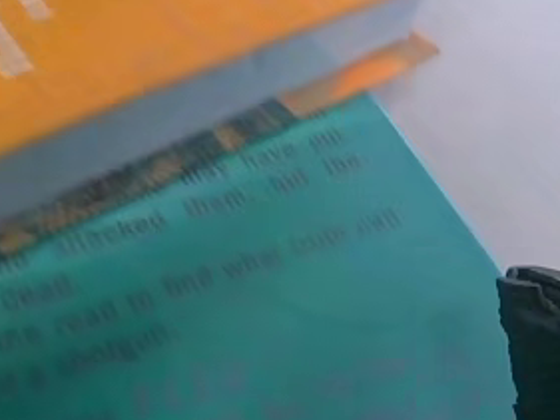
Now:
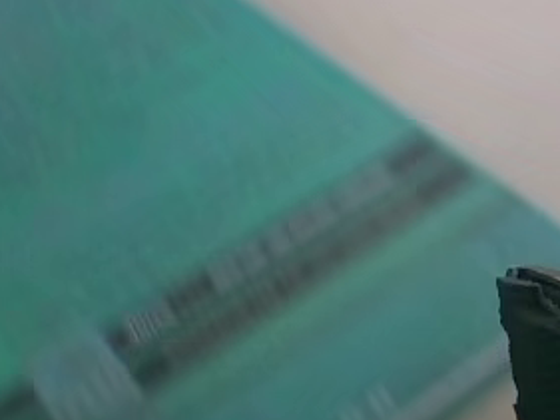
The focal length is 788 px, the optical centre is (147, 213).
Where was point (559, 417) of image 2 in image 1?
on the gripper
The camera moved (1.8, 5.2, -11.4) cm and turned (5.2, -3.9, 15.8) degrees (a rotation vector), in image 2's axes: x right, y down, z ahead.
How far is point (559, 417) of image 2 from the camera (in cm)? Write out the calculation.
In image 1: it moves with the camera, so can't triangulate
Depth ≈ 8.5 cm
